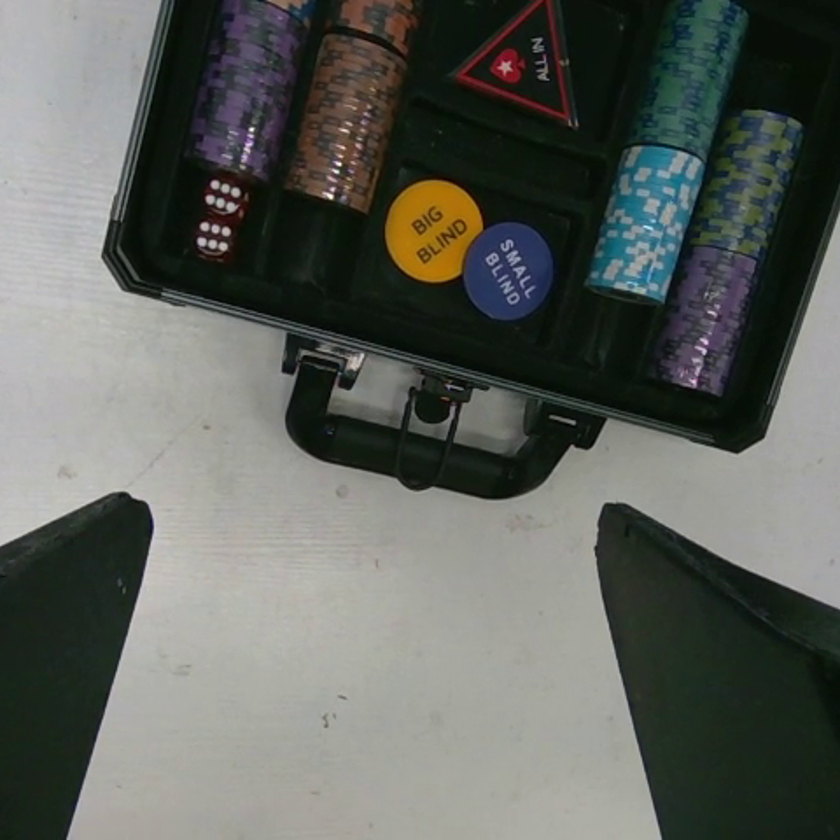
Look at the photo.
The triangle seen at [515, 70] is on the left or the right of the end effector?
Should be right.
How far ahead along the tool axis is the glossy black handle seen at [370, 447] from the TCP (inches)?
Approximately 5.8 inches.
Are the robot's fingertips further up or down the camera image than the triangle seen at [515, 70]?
In the camera image, the robot's fingertips appear further down.
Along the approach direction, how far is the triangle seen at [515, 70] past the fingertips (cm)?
About 28.0 centimetres, forward only.
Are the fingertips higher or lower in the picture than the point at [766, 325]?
In the picture, the fingertips appear lower than the point at [766, 325].
